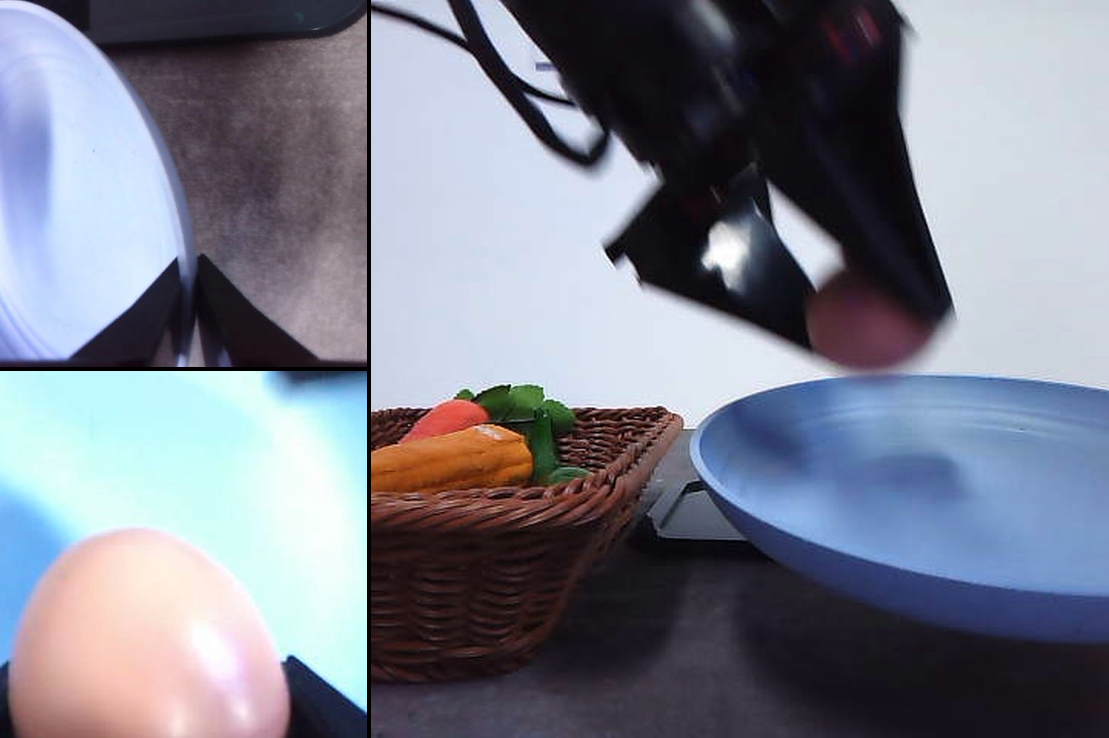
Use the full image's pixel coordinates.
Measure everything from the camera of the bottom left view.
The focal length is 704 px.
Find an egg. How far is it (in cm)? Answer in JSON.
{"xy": [153, 701], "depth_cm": 9.1}
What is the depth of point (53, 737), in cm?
9.3
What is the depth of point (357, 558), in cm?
25.5
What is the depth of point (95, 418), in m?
0.235
